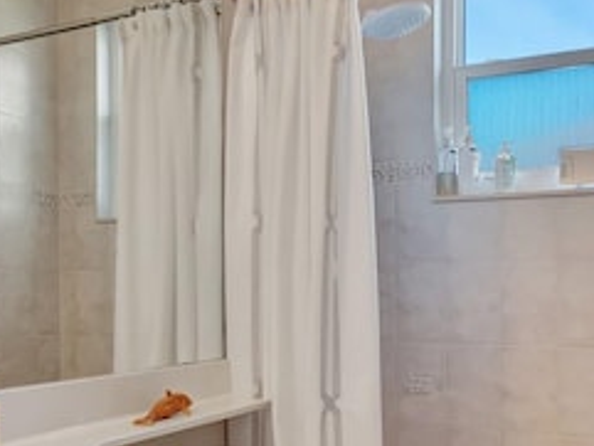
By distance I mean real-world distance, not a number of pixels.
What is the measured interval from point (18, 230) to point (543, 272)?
1554 millimetres

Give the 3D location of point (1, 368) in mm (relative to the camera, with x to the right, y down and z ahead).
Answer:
(-578, 296, 1378)

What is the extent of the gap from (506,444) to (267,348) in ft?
3.04

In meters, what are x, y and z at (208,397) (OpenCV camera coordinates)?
(-0.24, 0.49, 1.85)

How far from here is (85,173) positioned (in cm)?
163

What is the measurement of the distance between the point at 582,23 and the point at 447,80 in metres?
0.48

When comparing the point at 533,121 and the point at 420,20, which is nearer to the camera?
the point at 420,20

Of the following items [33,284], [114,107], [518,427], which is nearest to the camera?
[33,284]

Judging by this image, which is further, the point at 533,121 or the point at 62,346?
the point at 533,121

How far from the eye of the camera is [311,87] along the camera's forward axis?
1887 millimetres

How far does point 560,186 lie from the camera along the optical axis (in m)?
2.18

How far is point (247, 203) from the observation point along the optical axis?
192cm

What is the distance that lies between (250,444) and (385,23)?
4.09ft

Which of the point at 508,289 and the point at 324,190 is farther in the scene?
the point at 508,289

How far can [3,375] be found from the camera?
1.38 meters

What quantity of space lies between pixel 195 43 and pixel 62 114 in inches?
21.6

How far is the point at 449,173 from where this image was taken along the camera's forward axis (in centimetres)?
236

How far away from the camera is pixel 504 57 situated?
2395mm

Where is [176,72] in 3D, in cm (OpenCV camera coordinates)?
(-32, -39, 195)

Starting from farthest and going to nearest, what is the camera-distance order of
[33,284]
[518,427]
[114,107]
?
[518,427] > [114,107] > [33,284]

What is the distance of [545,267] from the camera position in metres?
2.16

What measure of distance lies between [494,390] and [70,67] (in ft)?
5.20

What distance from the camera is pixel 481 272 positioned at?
2.26 metres
